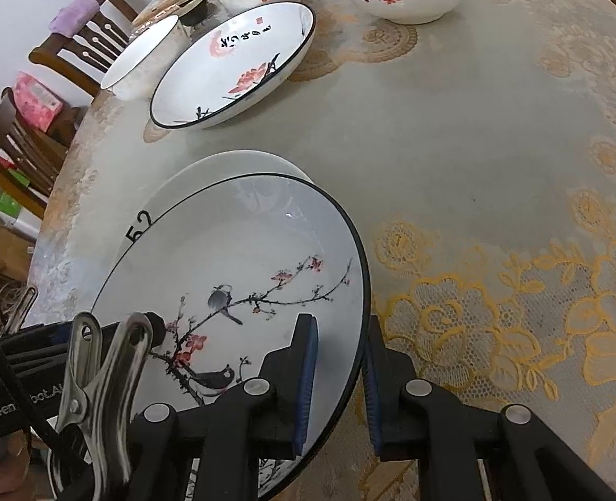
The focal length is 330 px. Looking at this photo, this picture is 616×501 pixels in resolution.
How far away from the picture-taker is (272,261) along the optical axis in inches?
6.29

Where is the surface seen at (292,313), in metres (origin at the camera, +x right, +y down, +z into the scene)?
(-0.007, 0.028, 0.143)

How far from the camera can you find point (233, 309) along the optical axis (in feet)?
0.525

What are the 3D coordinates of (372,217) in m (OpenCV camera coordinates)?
(0.036, -0.019, 0.180)

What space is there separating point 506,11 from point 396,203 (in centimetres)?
23.9

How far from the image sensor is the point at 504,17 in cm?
19.9

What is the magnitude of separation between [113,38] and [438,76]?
1.196 m

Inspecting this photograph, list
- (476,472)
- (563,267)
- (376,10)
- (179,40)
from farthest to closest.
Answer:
(179,40)
(376,10)
(563,267)
(476,472)

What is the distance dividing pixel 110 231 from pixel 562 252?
0.360m

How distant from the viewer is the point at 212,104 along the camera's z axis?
0.887 ft

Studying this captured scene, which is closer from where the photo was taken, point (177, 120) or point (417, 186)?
point (417, 186)

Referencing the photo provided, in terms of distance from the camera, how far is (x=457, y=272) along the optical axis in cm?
15.1

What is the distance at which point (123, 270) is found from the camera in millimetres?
189

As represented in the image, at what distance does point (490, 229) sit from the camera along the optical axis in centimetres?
15.1

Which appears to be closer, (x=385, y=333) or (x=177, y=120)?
(x=385, y=333)

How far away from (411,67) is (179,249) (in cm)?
20.8

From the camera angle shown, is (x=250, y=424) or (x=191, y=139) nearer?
(x=250, y=424)

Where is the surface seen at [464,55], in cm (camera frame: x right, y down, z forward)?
(11.8, -15.1, 19.9)

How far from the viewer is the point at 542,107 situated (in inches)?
6.32

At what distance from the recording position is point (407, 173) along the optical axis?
182 millimetres

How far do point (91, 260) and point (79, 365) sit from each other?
238mm

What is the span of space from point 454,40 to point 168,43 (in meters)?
0.291

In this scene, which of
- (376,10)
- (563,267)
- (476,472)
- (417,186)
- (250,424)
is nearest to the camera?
(476,472)
